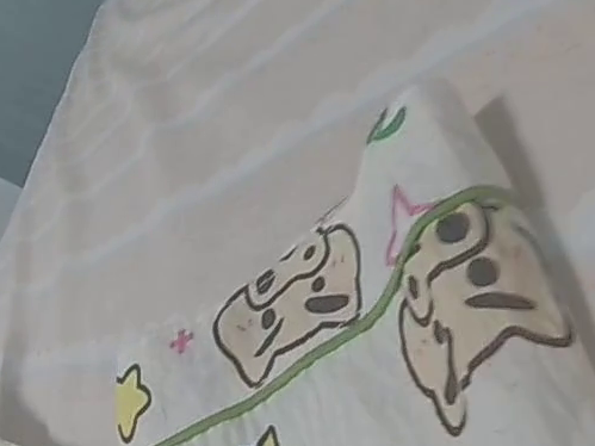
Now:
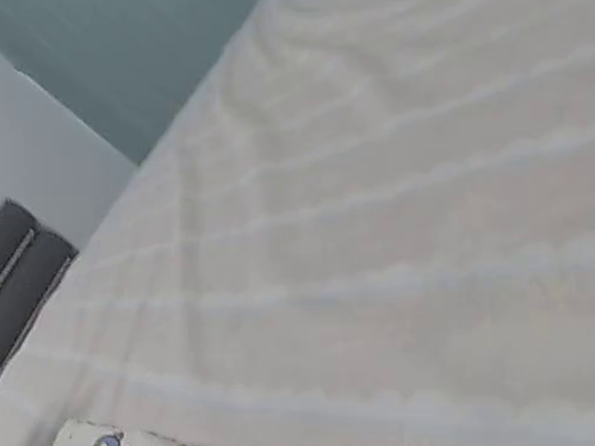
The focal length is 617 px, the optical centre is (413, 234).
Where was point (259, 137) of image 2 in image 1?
[69, 209]
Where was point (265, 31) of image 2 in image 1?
[99, 43]
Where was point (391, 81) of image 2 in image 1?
[175, 128]
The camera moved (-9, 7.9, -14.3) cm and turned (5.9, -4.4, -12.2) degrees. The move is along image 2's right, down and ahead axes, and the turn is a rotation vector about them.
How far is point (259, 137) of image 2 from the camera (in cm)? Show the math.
In image 1: (69, 209)
Lens distortion: too large to triangulate
Depth by eye ≈ 67.9 cm
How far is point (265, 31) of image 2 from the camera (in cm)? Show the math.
In image 1: (99, 43)
Lens distortion: too large to triangulate
Depth by eye ≈ 112.3 cm
